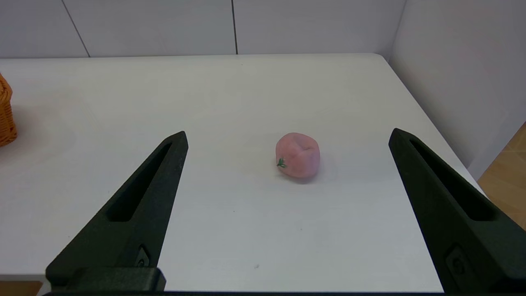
[INFO] the peach_width (millimeters): 60
[INFO] camera-to-peach distance (millimeters): 352
